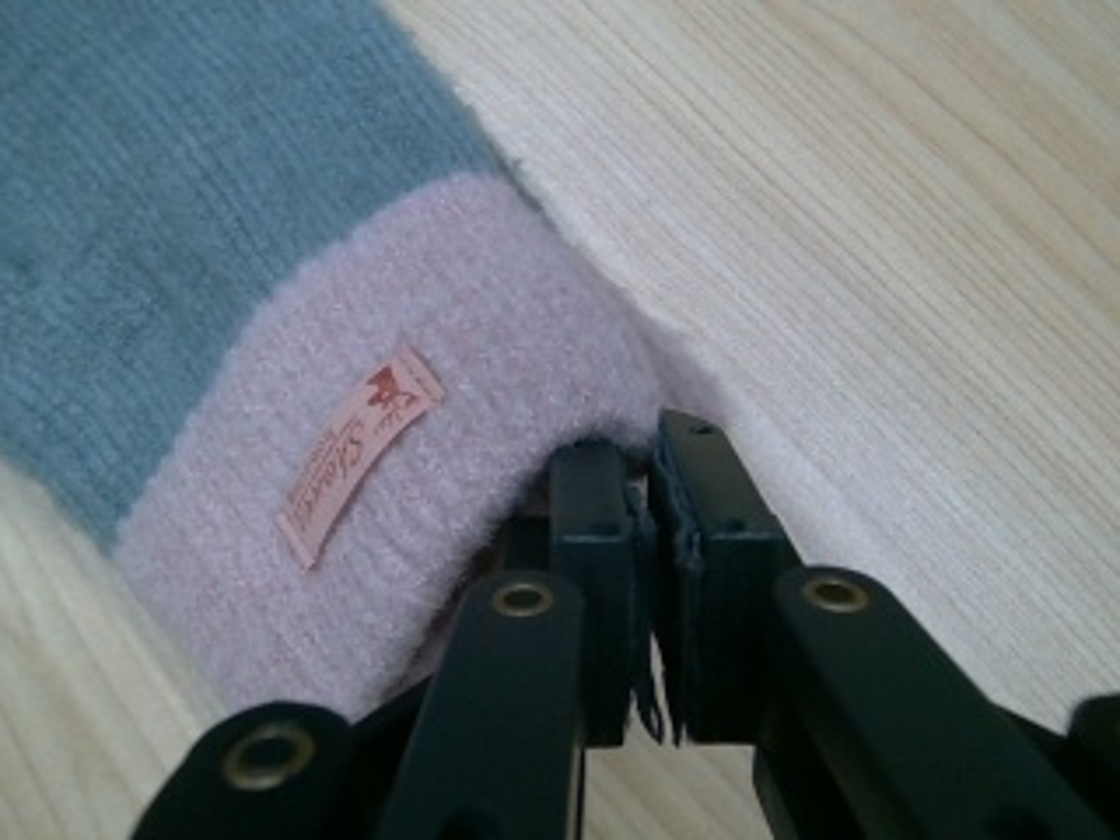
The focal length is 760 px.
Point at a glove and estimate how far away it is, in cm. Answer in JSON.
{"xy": [236, 218], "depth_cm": 13.3}
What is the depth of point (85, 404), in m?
0.126
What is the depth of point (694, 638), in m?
0.075
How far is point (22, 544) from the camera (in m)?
0.146
